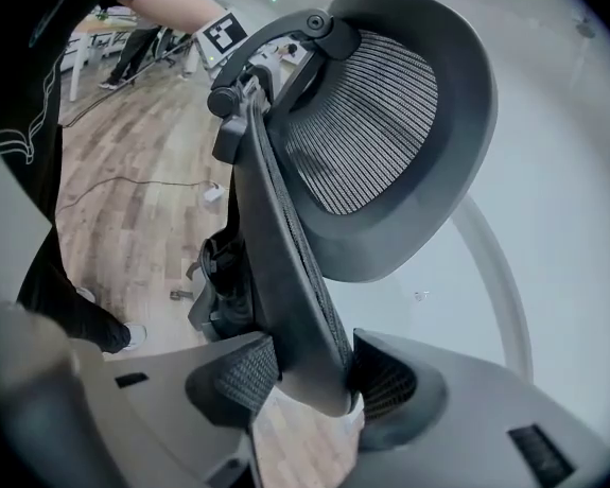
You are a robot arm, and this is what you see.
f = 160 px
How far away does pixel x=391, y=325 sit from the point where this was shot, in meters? 0.951 m
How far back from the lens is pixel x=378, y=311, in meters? 1.024 m
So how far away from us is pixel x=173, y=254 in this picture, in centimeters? 87.5 cm
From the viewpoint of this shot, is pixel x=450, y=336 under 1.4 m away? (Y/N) Y
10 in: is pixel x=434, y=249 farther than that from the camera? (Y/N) Y
